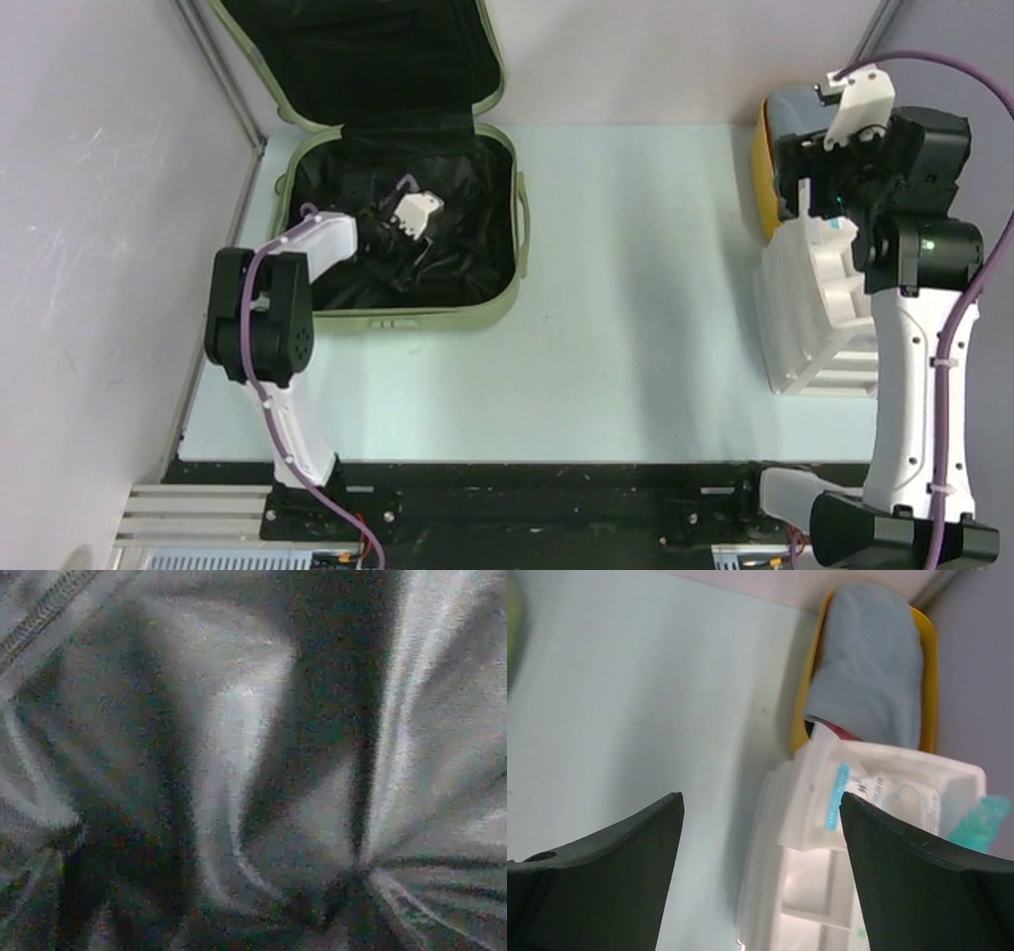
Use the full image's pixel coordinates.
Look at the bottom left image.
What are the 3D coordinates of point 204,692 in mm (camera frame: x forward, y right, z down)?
(118, -8, -11)

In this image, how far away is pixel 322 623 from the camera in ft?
0.39

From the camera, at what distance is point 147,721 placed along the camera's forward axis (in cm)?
12.1

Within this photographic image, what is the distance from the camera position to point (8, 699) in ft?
0.40

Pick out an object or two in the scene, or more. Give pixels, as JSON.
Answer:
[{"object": "point", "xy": [335, 904]}]

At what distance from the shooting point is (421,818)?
0.410 feet

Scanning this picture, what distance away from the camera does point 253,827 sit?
0.12 meters

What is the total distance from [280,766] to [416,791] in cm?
2.3

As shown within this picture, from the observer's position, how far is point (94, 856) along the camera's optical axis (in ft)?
0.42

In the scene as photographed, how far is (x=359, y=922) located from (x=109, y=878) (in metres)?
0.05

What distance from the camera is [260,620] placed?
0.12 m

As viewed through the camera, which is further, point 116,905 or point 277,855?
point 277,855

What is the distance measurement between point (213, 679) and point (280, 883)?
0.04m

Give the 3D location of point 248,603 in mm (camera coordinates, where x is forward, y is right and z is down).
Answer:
(119, -1, -26)

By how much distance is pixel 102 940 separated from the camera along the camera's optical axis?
9.2 centimetres

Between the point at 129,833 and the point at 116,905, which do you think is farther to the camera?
the point at 129,833
